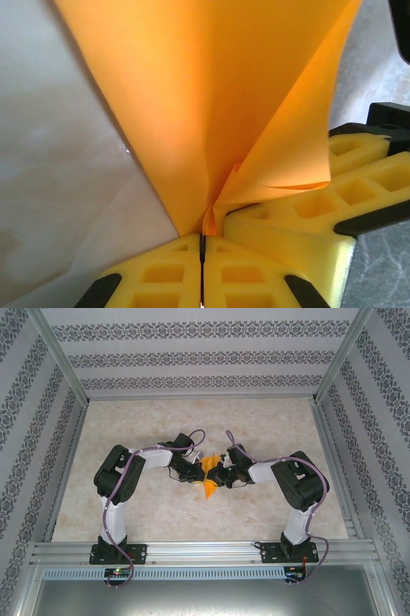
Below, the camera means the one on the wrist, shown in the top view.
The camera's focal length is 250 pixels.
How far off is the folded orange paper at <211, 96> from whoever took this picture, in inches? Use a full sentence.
From the viewpoint of this photo, the folded orange paper at <211, 96> is 2.7 inches away.
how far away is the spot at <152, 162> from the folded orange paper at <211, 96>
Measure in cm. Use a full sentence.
The distance from the folded orange paper at <211, 96> to the spot at <152, 162> is 2.3 centimeters.
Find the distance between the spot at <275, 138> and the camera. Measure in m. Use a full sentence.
The distance between the lens and the spot at <275, 138> is 0.066 meters.
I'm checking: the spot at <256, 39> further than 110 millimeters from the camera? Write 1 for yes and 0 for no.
0
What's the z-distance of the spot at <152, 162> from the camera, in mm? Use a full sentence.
The range from the camera to the spot at <152, 162> is 66 millimeters.
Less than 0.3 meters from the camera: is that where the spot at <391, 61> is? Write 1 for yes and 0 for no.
1
